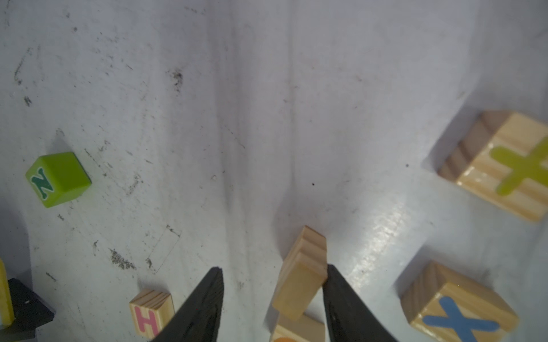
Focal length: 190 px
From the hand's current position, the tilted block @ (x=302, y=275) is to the right.
